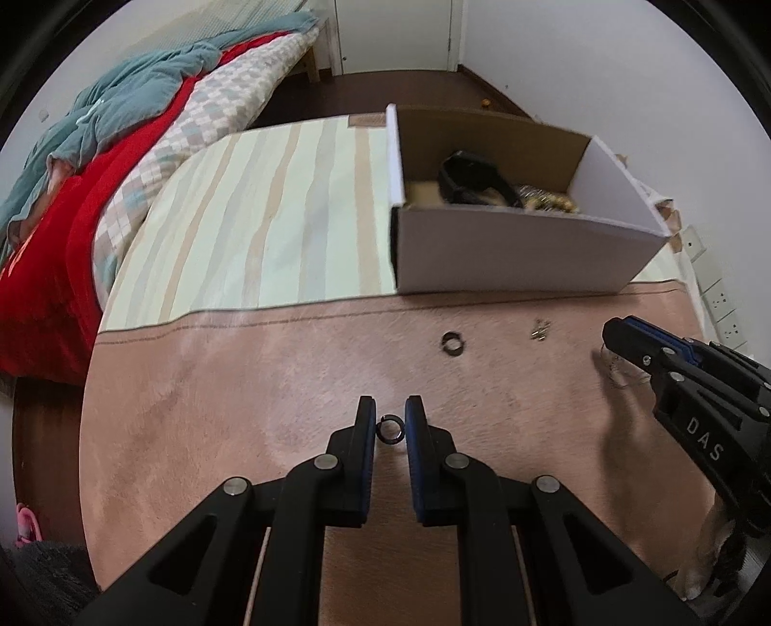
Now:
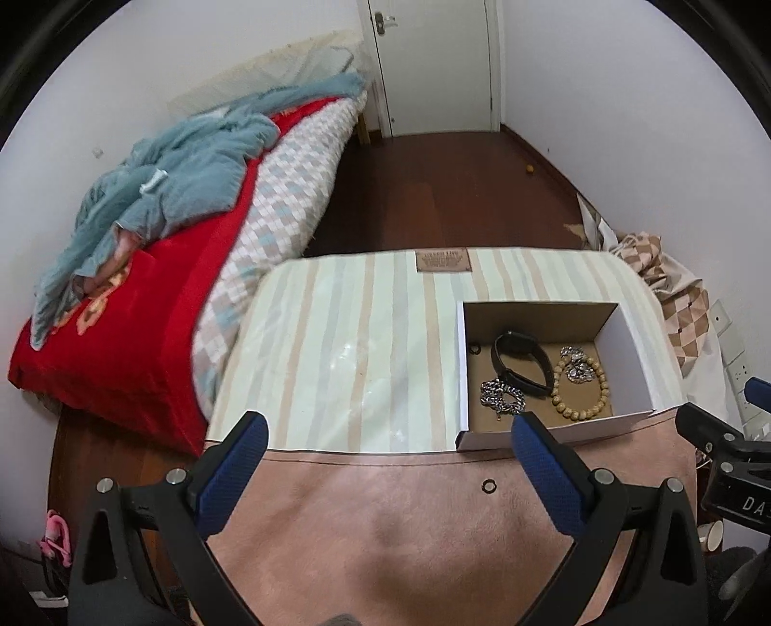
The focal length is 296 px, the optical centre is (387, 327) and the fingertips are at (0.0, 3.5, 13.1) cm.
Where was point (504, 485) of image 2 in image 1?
[476, 343]
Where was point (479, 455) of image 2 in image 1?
[432, 299]
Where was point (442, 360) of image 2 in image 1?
[373, 190]
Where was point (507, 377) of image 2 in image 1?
[458, 201]
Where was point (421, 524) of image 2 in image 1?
[350, 408]
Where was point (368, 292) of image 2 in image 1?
[291, 147]
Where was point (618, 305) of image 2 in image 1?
[592, 139]
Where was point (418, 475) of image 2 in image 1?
[341, 330]
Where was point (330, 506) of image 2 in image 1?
[218, 388]
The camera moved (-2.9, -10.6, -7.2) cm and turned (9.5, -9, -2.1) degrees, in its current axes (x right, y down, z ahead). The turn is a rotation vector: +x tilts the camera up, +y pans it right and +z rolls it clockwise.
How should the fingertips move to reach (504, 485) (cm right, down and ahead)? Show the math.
Same point in image 1: (476, 343)
Lens distortion: too large to triangulate
Estimated depth: about 22.6 cm
Right of the camera: about 10.6 cm
Down from the camera: about 14.4 cm
Offset = (right, down, depth) - fingertips = (10.6, 14.4, 22.6) - (0.0, 3.5, 13.1) = (10.6, 10.9, 9.5) cm
Would the fingertips close on that exact spot? no
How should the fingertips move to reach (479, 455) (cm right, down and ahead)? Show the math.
Same point in image 1: (432, 299)
Lens distortion: too large to triangulate
Estimated depth: about 24.7 cm
Right of the camera: about 8.5 cm
Down from the camera: about 11.9 cm
Offset = (right, down, depth) - fingertips = (8.5, 11.9, 24.7) - (0.0, 3.5, 13.1) = (8.5, 8.4, 11.6) cm
Would the fingertips close on that exact spot? no
